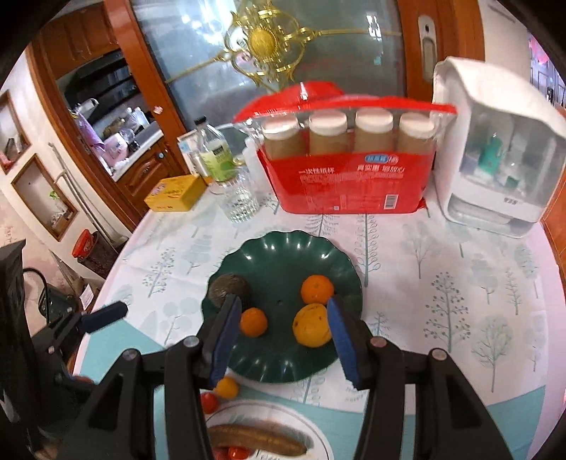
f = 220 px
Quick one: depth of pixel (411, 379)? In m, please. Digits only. 0.061
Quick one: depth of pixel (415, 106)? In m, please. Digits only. 0.208
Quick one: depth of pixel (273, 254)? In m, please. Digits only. 0.365
